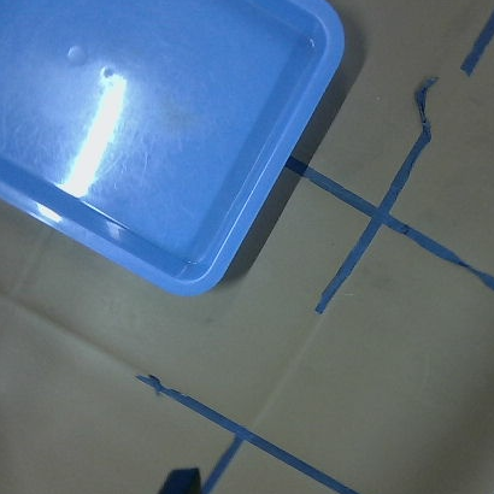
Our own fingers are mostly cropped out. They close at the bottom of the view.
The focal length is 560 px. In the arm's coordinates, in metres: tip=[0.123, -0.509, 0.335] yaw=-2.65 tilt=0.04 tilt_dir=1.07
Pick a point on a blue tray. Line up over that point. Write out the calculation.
Blue tray: at (136, 117)
Where the gripper would land: (353, 292)
Offset right in the picture ≈ -0.182 m
Offset up in the picture ≈ 0.154 m
Picture right, in the arm's axes = (cos(yaw), sin(yaw)) = (cos(-2.65), sin(-2.65)) = (-0.882, -0.472)
Picture up, in the arm's axes = (-sin(yaw), cos(yaw)) = (0.472, -0.882)
Move = offset right * picture right + offset up * picture up = -0.182 * (-0.882, -0.472) + 0.154 * (0.472, -0.882) = (0.233, -0.050) m
Target = tip + move = (0.123, -0.509) + (0.233, -0.050) = (0.356, -0.559) m
Length of the move = sqrt(0.233^2 + (-0.050)^2) = 0.238 m
Lined up before the move (within 0.02 m)? 0.238 >= 0.02, so no
